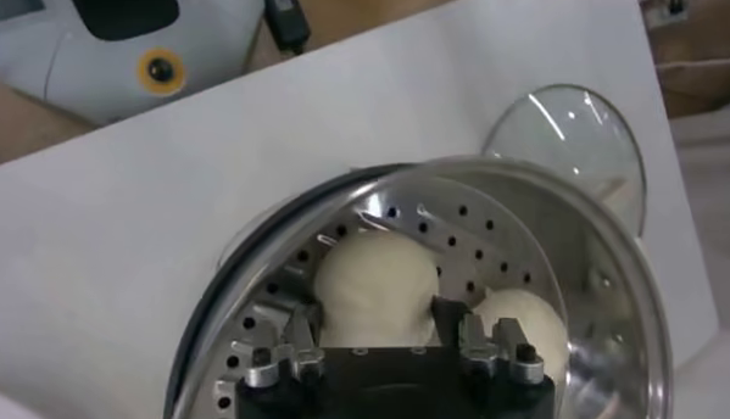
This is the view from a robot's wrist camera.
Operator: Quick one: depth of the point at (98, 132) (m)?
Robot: 0.323 m, roughly.
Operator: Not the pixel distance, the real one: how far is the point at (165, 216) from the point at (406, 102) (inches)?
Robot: Straight line: 10.3 in.
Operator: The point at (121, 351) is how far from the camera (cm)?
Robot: Estimated at 32.9 cm.
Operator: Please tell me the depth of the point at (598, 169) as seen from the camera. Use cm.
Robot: Depth: 53.2 cm.
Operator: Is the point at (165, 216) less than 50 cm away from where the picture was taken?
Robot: yes
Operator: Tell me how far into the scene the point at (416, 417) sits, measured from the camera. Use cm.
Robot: About 12.3 cm from the camera.
